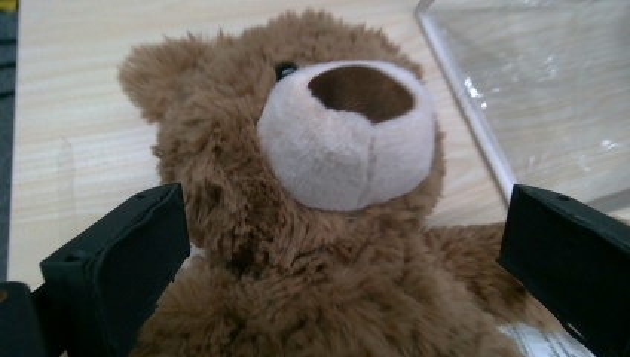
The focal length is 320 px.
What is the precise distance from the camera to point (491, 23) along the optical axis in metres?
0.292

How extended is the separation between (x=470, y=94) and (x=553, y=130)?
71 mm

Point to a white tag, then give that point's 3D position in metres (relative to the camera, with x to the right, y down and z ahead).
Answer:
(541,342), at (0.138, 0.100, 0.195)

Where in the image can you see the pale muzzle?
(346, 137)

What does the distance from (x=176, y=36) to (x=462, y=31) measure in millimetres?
244

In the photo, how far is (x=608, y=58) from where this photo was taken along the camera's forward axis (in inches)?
11.37

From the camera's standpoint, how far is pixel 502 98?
0.859ft

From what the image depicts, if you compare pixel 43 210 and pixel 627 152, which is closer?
pixel 43 210

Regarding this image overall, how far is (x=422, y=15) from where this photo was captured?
0.944 feet

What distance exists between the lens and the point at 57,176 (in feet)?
0.680

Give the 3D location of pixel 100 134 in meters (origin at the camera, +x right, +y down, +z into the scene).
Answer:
(-0.147, -0.030, 0.220)

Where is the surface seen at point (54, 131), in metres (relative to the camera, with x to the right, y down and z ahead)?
(-0.178, -0.032, 0.218)

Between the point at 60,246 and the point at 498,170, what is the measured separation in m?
0.296

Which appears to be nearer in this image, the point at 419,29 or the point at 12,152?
the point at 12,152

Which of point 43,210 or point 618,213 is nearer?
point 43,210

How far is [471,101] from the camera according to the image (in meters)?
0.258

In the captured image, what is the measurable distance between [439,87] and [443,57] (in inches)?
1.26

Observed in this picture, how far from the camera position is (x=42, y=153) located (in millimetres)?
212

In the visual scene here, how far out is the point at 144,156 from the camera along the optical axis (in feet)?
0.711
